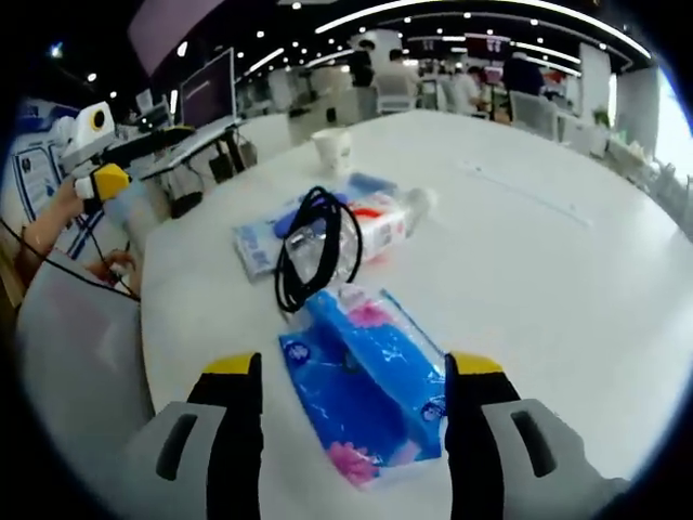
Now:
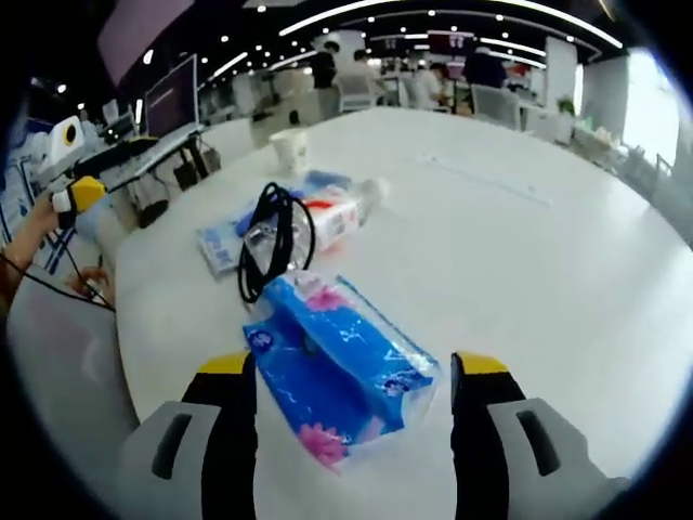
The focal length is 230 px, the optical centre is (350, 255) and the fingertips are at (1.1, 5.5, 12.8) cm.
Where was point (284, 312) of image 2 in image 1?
[326, 327]
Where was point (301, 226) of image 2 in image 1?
[347, 235]
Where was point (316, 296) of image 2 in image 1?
[359, 309]
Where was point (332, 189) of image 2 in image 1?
[381, 196]
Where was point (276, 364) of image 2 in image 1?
[312, 379]
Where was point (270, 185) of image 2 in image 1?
[315, 189]
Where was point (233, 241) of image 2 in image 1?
[271, 241]
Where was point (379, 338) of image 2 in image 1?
[421, 359]
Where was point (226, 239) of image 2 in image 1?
[264, 239]
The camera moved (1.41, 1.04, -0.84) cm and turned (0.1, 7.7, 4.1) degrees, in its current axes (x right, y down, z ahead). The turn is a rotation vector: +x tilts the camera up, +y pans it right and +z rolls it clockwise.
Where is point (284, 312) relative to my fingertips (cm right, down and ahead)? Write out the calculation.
Match in image 1: (326, 327)
Lens distortion: small
Corrected for the turn = (326, 327) rotated by (-0.1, -7.7, -4.1) degrees = (300, 332)
Parallax in y = 332 - 312 = 20 px
Pixels from centre = 332 - 255 = 77 px
Depth = (focal length * move down - pixels from centre * move ahead) / parallax = (230 * 1.04 - 77 * (-0.84)) / 20 = (239.2 - (-64.68)) / 20 = 303.88 / 20 = 15.2 cm
Right of the camera: about -4.6 cm
Down from the camera: about 3.9 cm
From the fingertips = (right, down, depth) - fingertips = (-4.6, 3.9, 15.2) - (1.1, 5.5, 12.8) = (-5.7, -1.6, 2.4) cm
Between the fingers? no
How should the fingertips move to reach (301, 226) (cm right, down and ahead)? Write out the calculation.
Match in image 1: (347, 235)
Lens distortion: too large to triangulate
Depth: about 20.7 cm
Right of the camera = (x - centre x) * depth / focal length = (301 - 350) * 20.7 / 230 = -4.4 cm
Down from the camera = (y - centre y) * depth / focal length = (226 - 255) * 20.7 / 230 = -2.6 cm
From the fingertips = (right, down, depth) - fingertips = (-4.4, -2.6, 20.7) - (1.1, 5.5, 12.8) = (-5.5, -8.1, 7.9) cm
Between the fingers? no
